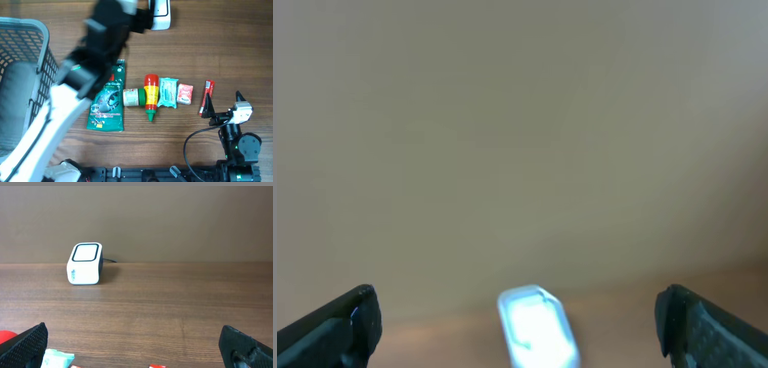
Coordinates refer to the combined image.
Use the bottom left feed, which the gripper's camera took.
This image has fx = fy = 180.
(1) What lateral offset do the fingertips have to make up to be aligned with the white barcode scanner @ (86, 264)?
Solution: 13.2 cm to the left.
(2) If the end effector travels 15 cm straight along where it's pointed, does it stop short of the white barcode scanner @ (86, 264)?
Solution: Yes.
